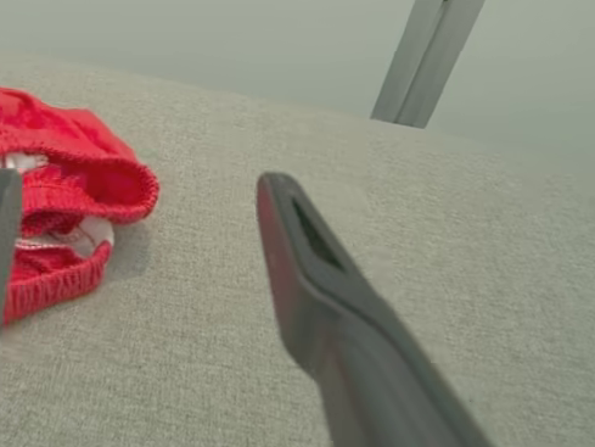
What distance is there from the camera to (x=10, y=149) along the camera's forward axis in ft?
0.744

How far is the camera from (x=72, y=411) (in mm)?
209

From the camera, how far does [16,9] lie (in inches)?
27.01

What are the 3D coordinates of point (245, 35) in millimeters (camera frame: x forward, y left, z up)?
(744, 61, 235)

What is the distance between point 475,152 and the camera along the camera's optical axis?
1.625 ft

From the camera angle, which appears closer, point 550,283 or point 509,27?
point 550,283

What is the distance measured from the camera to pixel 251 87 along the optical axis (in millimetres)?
785

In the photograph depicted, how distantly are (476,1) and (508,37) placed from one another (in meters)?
0.061

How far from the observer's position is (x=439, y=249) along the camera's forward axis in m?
0.355

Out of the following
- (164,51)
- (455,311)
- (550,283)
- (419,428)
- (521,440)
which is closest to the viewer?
(419,428)

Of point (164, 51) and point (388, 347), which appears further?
point (164, 51)

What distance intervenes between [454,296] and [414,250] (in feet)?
0.110

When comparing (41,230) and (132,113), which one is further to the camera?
(132,113)

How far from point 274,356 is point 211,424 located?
4.4cm

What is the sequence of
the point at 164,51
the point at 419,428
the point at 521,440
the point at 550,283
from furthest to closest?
1. the point at 164,51
2. the point at 550,283
3. the point at 521,440
4. the point at 419,428

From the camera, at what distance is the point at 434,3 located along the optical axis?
75.0 centimetres

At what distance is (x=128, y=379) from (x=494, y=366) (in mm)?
160

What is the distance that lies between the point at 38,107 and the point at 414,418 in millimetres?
273

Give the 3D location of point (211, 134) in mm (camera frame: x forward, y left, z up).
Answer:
(396, 55, 59)

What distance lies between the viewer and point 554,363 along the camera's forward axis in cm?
30.9

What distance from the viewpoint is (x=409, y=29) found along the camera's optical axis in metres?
0.767

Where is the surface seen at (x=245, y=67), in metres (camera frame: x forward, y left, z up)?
(0.767, 0.063, 0.201)

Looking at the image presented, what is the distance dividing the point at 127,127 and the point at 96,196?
0.420 ft
